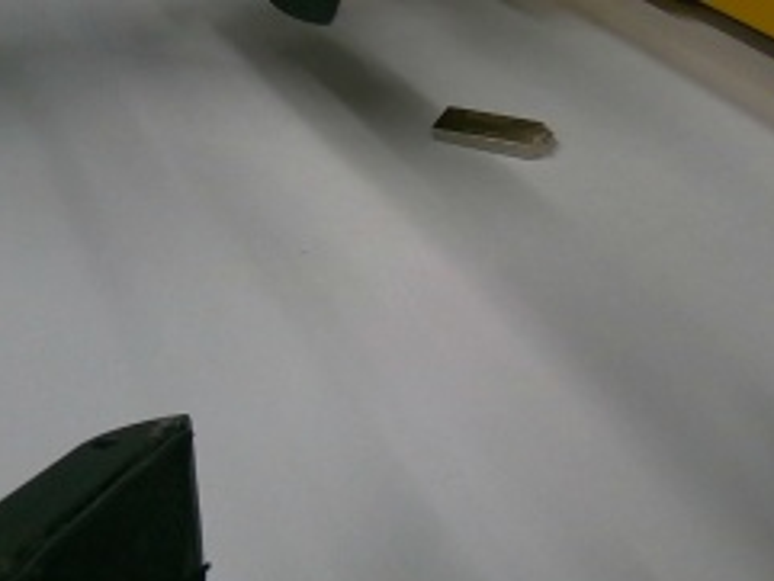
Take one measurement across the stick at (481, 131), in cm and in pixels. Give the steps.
Actual span ≈ 3.9 cm
Edge pixels: (436, 124), (557, 144)
Span in pixels = √((557 − 436)² + (144 − 124)²) = 123 px
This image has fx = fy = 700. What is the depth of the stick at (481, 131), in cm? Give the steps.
Distance from the camera = focal length × actual span / span in pixels = 700 × 3.9 / 123 = 22.2 cm
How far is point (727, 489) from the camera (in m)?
0.145
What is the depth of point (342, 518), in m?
0.150
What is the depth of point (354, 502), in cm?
15.2
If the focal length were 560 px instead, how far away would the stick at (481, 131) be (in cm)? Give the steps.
Distance from the camera = focal length × actual span / span in pixels = 560 × 3.9 / 123 = 17.8 cm
